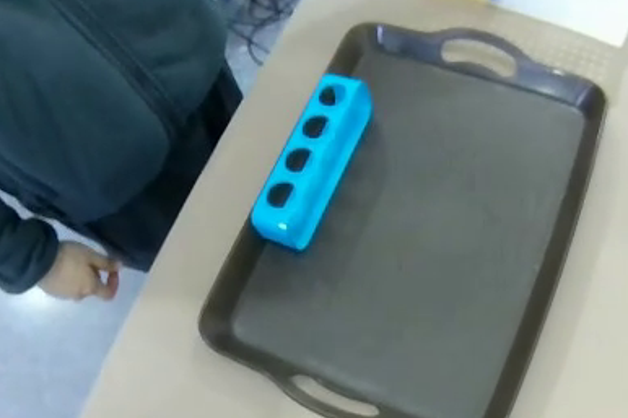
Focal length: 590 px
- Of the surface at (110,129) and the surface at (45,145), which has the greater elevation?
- the surface at (45,145)
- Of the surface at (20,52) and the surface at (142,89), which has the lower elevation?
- the surface at (142,89)
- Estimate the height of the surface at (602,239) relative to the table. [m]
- 0.000 metres
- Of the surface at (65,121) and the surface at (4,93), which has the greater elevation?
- the surface at (4,93)
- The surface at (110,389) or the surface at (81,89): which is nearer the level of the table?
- the surface at (110,389)
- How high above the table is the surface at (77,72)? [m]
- 0.160 metres
